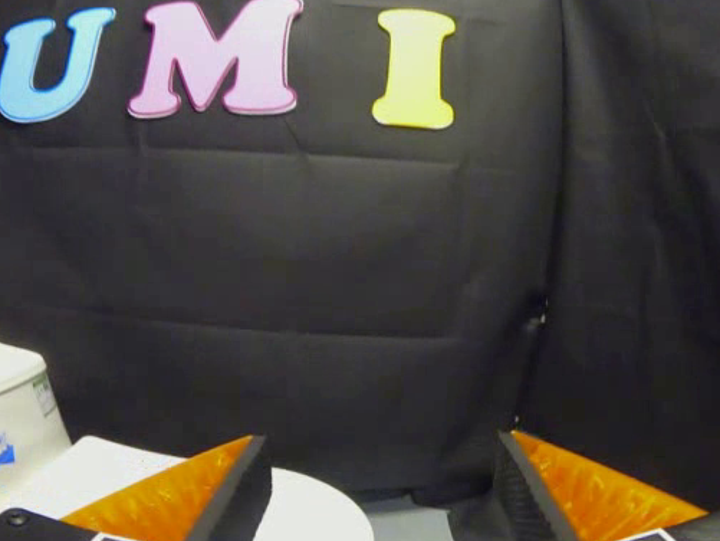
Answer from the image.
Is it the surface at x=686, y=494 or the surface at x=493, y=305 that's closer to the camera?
The surface at x=686, y=494

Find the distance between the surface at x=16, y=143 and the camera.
85.3 cm

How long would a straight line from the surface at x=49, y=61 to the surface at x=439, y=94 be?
96.6 cm

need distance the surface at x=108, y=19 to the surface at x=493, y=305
119.6 cm

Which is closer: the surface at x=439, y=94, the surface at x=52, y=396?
The surface at x=52, y=396

